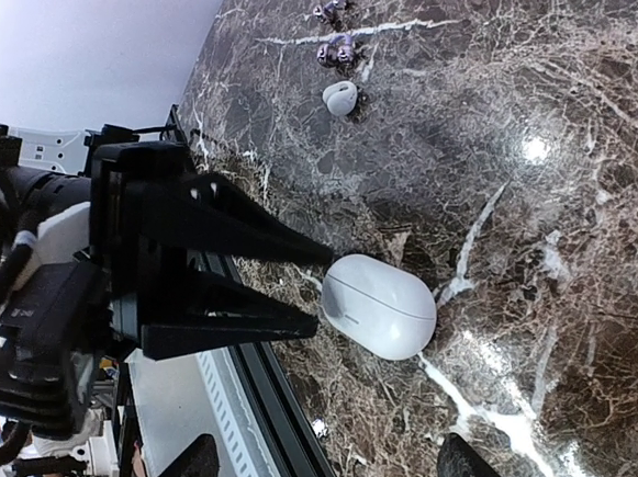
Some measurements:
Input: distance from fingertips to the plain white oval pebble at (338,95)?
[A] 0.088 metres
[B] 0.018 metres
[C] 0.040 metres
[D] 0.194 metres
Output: [D] 0.194 metres
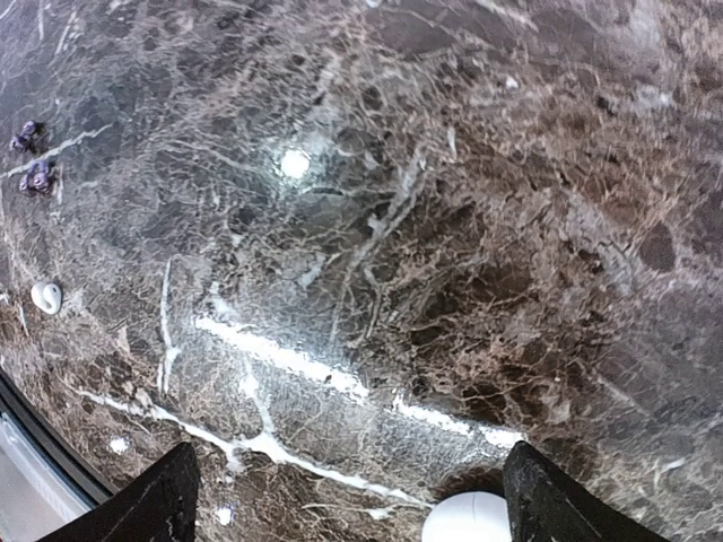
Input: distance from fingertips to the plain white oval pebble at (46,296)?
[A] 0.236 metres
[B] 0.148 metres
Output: [A] 0.236 metres
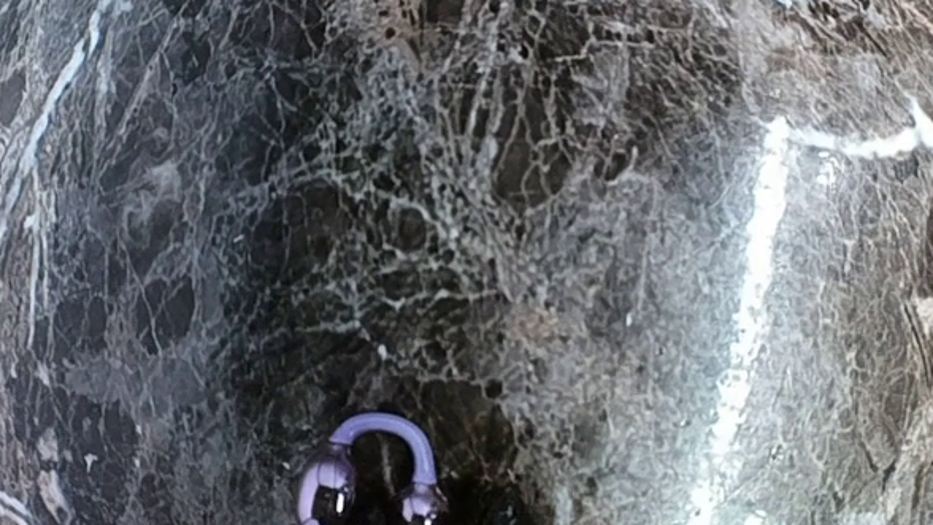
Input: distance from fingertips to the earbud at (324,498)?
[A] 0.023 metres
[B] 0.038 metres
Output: [A] 0.023 metres
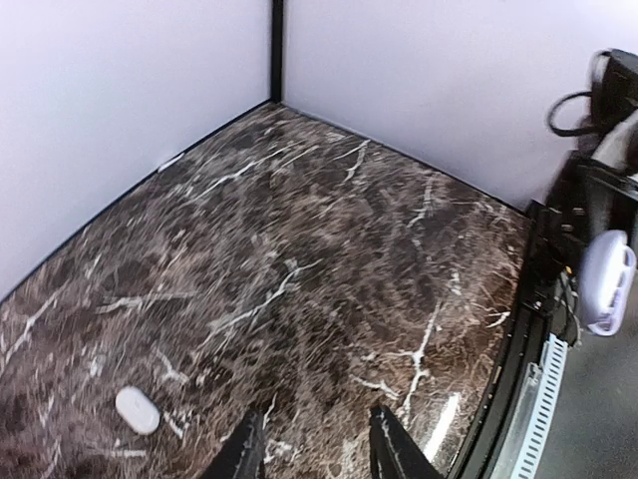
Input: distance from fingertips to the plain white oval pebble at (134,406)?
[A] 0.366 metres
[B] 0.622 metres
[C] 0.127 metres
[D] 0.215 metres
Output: [A] 0.366 metres
